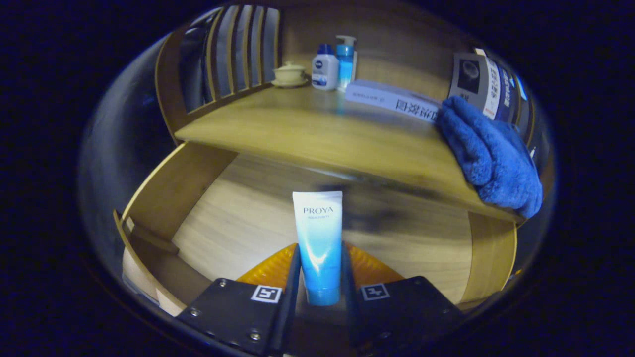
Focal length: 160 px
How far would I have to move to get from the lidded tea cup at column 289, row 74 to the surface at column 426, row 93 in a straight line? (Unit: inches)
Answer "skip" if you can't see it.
13.0
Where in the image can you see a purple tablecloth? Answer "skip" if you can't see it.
skip
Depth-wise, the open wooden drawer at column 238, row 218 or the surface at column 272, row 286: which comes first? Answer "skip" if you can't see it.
surface at column 272, row 286
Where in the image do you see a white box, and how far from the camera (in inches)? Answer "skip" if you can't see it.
column 392, row 100, 8.0 inches
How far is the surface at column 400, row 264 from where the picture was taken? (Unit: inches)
6.7
